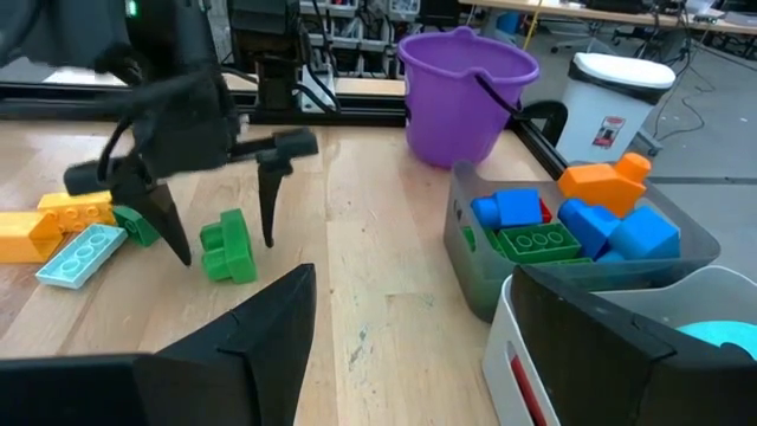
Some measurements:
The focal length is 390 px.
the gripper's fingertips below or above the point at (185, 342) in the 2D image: Above.
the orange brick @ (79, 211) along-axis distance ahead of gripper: 22 cm.
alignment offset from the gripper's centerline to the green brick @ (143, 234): Left 22 cm, down 8 cm.
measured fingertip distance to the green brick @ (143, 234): 32 cm.
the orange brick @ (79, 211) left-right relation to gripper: Left.
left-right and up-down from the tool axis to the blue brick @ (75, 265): Left 26 cm, down 9 cm.
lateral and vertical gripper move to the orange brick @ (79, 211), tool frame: Left 27 cm, down 6 cm.
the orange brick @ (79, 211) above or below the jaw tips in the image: Above.
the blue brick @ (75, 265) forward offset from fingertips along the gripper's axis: 18 cm.
